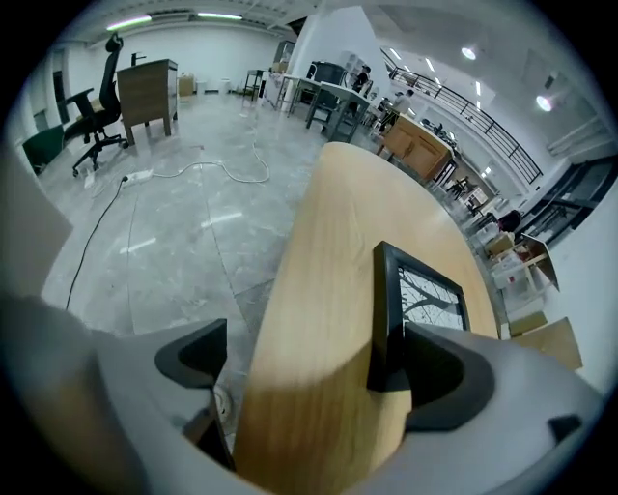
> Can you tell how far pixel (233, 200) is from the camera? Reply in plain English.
It's roughly 70 centimetres from the lens.
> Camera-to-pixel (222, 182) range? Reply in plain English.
About 74 centimetres.
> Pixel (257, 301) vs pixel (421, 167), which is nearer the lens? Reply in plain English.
Pixel (257, 301), I think.
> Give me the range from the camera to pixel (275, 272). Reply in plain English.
Close to 58 centimetres.
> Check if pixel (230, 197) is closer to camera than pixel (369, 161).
no
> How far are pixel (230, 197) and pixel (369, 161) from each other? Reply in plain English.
The distance is about 70 centimetres.
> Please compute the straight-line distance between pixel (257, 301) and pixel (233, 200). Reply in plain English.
54 centimetres
